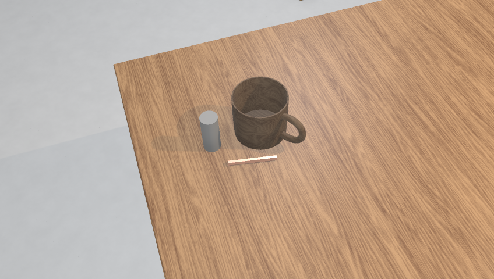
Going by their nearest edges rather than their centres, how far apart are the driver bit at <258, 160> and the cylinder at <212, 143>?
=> 2.7 centimetres.
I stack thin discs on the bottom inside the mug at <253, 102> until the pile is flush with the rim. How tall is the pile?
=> 6.8 centimetres.
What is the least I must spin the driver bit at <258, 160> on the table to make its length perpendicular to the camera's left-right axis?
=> 85°.
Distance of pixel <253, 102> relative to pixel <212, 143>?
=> 9.7 centimetres.
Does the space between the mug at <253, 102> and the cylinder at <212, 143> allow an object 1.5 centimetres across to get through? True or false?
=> True.
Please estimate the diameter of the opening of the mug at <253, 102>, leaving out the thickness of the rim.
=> 7.7 centimetres.
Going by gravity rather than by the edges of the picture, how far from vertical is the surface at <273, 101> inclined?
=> 1°.
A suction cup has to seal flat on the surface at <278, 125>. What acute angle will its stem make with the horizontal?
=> 1°.
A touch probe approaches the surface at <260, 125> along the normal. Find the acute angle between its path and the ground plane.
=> 0°.
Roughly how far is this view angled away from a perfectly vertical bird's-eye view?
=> 39°.
